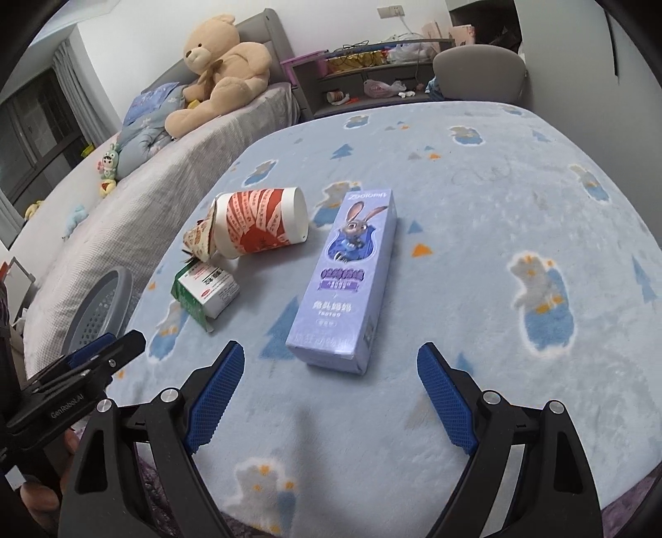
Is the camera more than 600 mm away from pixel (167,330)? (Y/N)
N

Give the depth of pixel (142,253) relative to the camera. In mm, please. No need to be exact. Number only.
506

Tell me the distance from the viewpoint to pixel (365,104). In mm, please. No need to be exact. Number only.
1029

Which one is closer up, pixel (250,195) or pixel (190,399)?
pixel (190,399)

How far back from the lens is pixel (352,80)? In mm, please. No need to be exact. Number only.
1161

